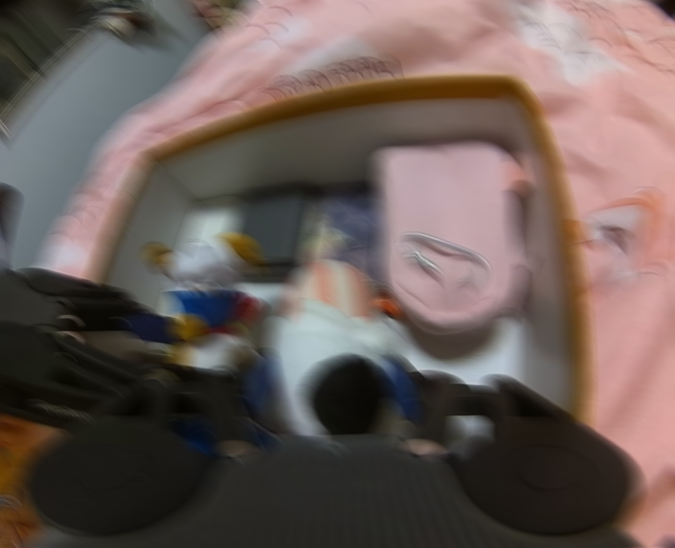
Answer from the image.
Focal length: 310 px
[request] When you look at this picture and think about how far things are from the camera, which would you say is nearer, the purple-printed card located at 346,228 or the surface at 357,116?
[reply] surface at 357,116
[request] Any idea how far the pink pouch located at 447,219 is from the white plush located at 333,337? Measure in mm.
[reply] 94
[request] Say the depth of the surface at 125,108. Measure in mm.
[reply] 1095
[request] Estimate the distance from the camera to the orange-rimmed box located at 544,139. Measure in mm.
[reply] 108
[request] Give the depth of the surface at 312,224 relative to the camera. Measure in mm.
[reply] 249
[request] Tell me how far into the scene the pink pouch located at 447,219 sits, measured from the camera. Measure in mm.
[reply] 165
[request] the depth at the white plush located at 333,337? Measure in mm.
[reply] 128
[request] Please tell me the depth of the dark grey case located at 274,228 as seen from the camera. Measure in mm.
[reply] 250
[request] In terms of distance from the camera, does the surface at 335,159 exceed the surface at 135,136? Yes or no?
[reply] no
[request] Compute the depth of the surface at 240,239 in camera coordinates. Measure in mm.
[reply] 189
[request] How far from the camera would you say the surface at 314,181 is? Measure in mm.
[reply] 253
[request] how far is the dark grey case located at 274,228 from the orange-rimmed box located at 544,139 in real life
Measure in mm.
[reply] 202
